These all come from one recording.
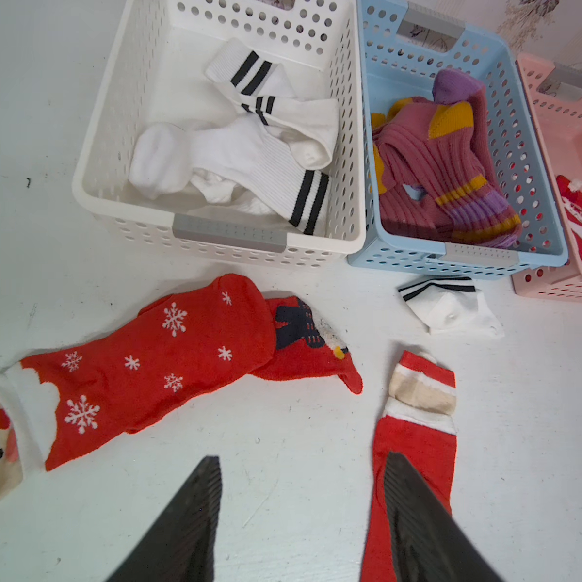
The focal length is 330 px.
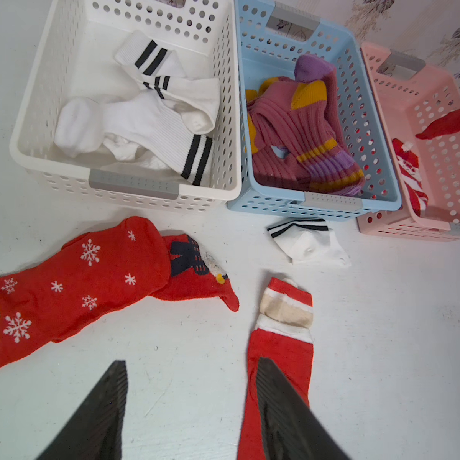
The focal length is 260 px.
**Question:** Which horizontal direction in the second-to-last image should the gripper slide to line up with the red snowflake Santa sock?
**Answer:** left

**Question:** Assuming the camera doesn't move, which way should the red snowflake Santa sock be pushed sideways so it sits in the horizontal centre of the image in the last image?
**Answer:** right

